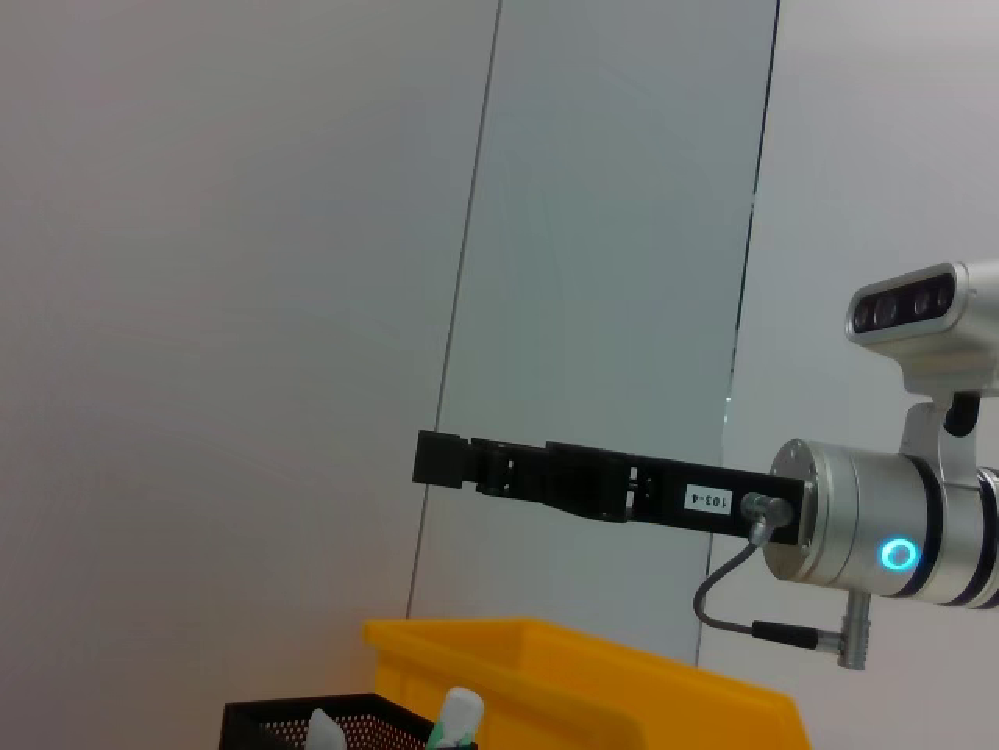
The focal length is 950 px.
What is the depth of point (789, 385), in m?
0.889
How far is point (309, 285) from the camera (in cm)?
52.4
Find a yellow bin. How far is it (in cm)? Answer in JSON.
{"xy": [559, 691], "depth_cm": 42.9}
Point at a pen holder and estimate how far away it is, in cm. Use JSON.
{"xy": [372, 722], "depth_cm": 40.7}
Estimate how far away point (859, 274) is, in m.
0.869
